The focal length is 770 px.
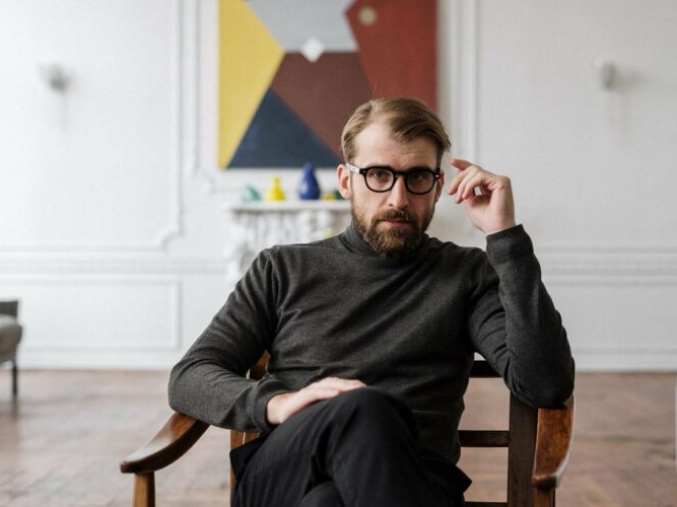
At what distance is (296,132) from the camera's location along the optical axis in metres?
5.50

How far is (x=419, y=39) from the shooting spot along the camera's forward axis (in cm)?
553

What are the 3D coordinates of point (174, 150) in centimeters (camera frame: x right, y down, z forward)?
(-120, -75, 556)

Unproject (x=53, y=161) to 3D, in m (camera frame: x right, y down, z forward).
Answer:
(-2.09, -0.67, 5.57)

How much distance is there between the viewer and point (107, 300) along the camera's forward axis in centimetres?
554

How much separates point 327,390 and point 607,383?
425cm

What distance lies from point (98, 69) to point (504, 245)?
16.1 feet

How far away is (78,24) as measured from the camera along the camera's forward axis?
5.56m

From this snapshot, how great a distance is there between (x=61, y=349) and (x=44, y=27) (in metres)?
2.35

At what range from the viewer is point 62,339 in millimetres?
5532

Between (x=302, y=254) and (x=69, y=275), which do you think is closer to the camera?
(x=302, y=254)

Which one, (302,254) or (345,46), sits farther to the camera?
(345,46)

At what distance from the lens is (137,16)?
18.3 feet

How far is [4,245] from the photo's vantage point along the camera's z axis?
18.2ft

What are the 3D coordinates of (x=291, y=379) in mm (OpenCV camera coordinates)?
(-88, 237, 1433)

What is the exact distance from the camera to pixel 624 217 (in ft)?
18.2

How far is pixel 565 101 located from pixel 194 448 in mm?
3740

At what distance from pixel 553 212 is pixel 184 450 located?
4.74m

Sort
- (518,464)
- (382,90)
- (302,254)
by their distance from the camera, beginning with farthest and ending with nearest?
1. (382,90)
2. (302,254)
3. (518,464)

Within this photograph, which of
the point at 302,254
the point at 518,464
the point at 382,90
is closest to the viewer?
the point at 518,464

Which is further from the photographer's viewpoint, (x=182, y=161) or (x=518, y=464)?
(x=182, y=161)

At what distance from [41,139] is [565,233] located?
12.7 ft

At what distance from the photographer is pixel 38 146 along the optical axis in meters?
5.57
